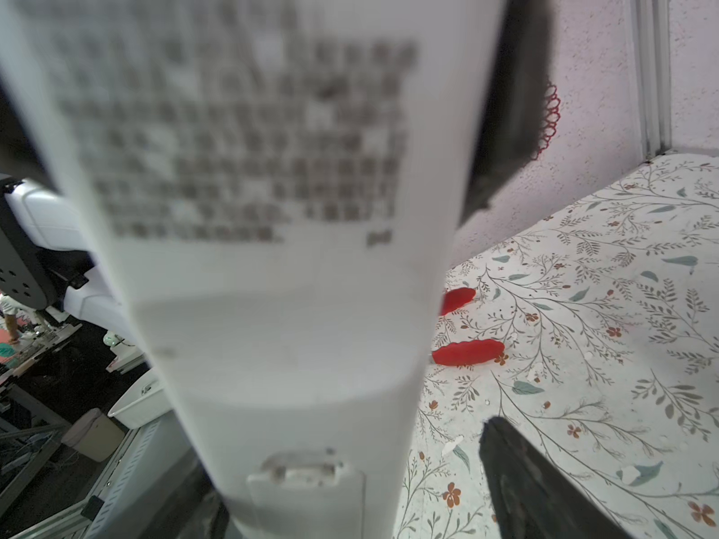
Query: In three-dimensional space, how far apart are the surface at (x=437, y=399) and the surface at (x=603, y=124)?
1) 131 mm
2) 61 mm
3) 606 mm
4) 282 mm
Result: 3
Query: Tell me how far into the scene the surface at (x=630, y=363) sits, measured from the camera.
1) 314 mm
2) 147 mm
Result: 1
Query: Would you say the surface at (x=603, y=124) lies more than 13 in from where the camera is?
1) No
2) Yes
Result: 2
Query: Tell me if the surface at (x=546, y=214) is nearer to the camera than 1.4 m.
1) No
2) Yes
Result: 2
